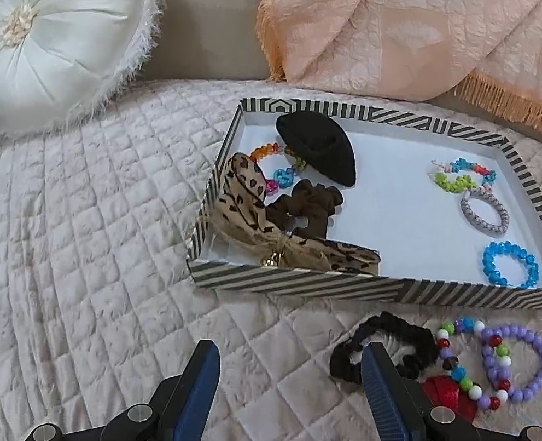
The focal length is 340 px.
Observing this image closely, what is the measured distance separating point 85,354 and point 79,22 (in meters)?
0.417

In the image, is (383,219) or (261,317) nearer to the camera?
(261,317)

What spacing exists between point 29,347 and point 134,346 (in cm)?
9.9

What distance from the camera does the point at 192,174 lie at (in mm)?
339

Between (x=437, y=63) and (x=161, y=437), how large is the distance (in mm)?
496

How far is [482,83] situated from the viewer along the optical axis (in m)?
0.394

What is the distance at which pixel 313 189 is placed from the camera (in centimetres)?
28.5

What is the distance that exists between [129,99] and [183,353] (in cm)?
41.5

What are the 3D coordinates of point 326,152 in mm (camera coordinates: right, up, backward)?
(48, 61, -292)

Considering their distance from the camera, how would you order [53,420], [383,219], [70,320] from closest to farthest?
1. [53,420]
2. [70,320]
3. [383,219]

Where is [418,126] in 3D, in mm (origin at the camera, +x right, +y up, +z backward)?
(170, 115, -361)

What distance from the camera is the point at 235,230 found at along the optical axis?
0.249 meters

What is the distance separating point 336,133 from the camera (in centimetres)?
30.0

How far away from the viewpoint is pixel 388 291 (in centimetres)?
21.8

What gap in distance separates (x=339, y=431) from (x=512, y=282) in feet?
0.660

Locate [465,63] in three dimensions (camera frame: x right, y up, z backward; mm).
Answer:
(259, 228, -374)

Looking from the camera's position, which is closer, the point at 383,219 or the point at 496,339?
the point at 496,339

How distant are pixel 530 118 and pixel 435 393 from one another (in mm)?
476

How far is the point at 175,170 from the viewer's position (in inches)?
13.64

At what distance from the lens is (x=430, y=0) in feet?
1.160

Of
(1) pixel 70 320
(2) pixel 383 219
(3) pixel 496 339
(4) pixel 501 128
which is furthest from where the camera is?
(4) pixel 501 128

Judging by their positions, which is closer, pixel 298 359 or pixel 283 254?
pixel 298 359

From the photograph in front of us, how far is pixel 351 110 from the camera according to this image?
1.190 ft
